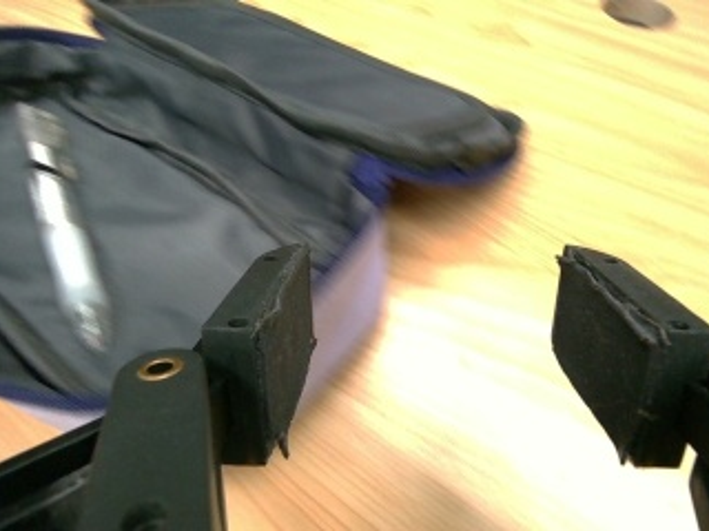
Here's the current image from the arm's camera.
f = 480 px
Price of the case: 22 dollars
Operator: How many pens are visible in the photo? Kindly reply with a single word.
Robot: One
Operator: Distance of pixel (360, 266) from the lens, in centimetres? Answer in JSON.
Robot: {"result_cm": 14.7}
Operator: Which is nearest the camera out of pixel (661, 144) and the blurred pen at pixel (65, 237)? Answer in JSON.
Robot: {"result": "blurred pen at pixel (65, 237)"}
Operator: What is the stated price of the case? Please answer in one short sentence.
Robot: The stated price of the case is 22 dollars.
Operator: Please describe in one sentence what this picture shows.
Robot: The picture shows an open, dark grey-lined case with a pen inside it, resting on a light wooden surface, with the two black jaws of a gripper in the foreground.
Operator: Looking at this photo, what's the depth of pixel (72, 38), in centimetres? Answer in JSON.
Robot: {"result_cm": 23.5}
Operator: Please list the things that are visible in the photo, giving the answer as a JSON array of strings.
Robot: ["open fabric case", "pen", "wooden surface", "gripper jaws"]
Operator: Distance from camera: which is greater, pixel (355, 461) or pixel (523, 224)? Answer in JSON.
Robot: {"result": "pixel (523, 224)"}
